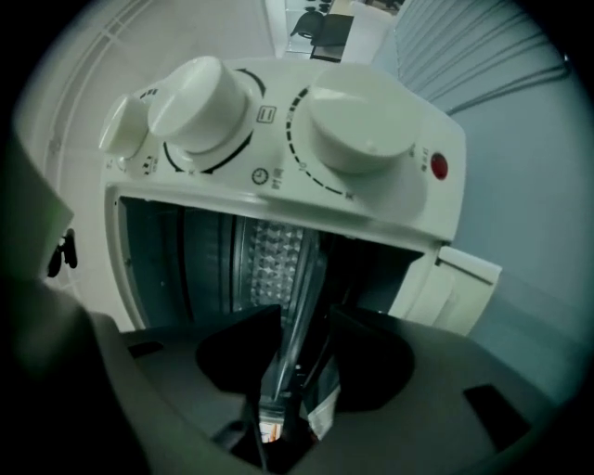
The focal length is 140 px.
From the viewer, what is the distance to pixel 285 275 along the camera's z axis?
1.097 ft

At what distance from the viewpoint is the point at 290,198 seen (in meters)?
0.05

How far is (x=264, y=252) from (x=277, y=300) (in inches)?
5.34

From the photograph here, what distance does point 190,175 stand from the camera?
0.05m

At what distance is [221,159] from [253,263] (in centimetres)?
30.9

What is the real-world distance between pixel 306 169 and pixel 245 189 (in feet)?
0.08

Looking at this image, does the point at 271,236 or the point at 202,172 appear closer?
the point at 202,172

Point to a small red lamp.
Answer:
(438,165)

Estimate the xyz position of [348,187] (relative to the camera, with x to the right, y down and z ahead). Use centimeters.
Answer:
(1.7, -1.8, 5.1)

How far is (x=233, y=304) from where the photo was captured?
1.083 ft

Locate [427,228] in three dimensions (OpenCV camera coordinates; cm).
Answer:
(6.0, -0.4, 5.4)

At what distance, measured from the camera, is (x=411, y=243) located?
0.193 feet

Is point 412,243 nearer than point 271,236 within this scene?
Yes

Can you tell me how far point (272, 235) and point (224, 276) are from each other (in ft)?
0.49

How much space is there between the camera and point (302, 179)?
5.0 centimetres

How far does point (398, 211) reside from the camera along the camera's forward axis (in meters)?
0.05

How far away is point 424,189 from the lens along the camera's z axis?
0.160ft
